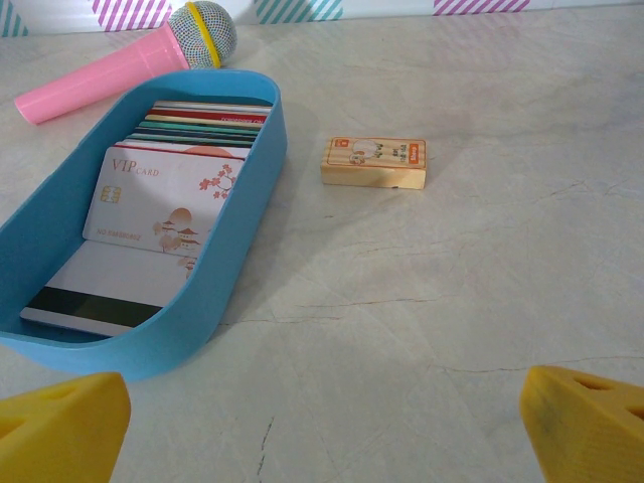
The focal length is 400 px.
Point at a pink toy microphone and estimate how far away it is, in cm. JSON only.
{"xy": [197, 39], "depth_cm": 31.1}
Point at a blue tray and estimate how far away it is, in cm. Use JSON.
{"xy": [41, 235], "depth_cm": 19.4}
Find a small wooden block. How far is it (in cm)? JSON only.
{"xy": [356, 161], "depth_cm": 23.5}
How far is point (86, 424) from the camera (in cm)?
7.9
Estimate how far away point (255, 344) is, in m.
0.179
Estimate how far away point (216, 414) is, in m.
0.161
